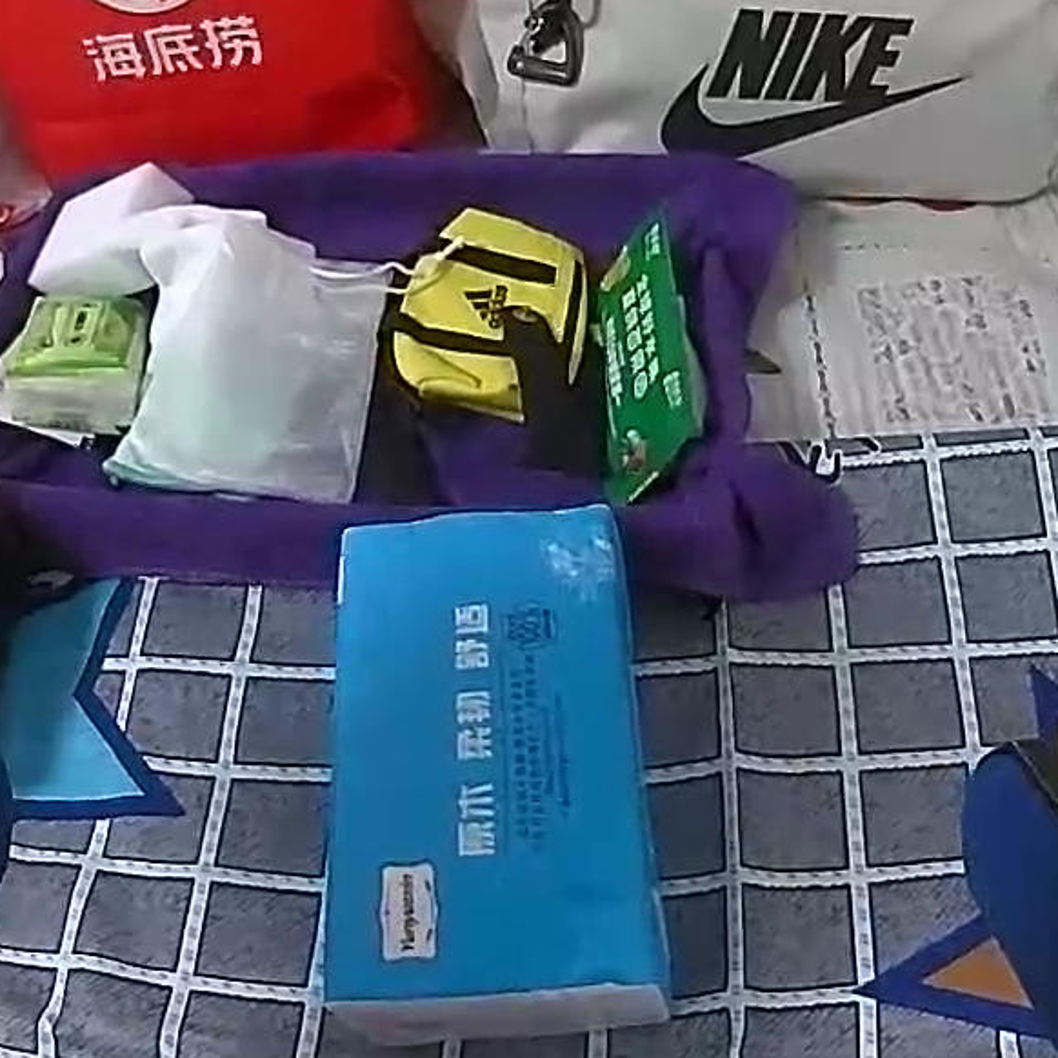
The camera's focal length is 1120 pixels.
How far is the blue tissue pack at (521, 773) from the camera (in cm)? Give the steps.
Real span ≈ 8.6 cm
Edges: (331, 786), (641, 765)
Span in the image = √((641 − 331)² + (786 − 765)²) = 311 px
Distance = focal length × real span ÷ span in the image = 1120 × 8.6 ÷ 311 = 31.0 cm
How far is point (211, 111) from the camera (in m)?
0.539
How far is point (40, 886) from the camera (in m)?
0.338
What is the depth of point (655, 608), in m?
0.386
